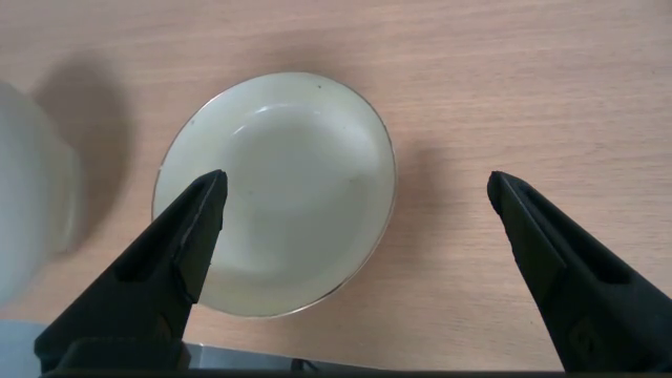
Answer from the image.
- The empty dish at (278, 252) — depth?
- About 230 mm.
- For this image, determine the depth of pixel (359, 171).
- Somewhere near 236 mm.
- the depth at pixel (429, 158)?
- About 236 mm from the camera.
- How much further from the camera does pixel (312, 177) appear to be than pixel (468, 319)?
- Depth difference is 48 mm.
